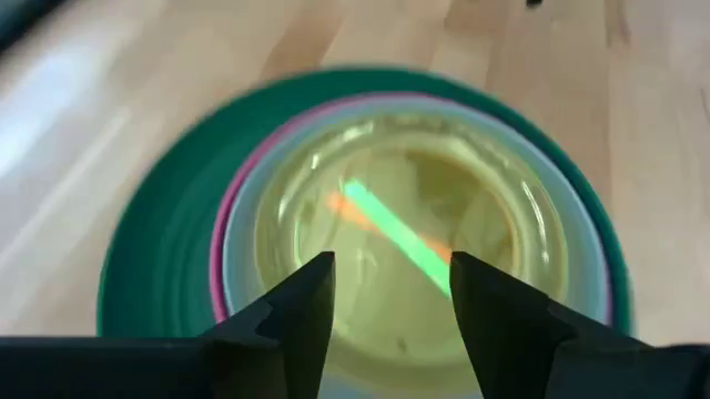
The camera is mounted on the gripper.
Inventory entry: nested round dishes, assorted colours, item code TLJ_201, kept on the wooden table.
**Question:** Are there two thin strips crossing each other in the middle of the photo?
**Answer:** Yes, there are

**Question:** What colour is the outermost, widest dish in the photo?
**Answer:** Dark green

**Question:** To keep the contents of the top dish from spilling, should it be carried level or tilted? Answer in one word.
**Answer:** Level

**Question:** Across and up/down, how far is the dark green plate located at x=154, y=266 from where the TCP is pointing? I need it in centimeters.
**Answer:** left by 11.9cm and down by 4.2cm

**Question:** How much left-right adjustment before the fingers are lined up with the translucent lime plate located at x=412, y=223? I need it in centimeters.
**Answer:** right by 2.2cm

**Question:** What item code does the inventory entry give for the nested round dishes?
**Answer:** TLJ_201

